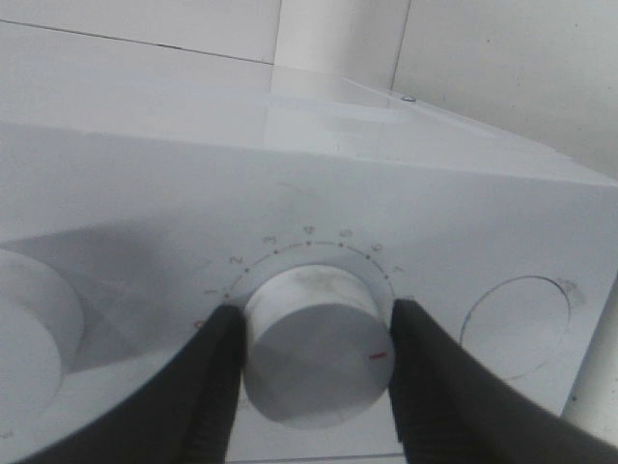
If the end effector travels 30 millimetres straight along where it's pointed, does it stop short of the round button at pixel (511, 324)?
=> no
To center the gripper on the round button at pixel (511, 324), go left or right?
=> right
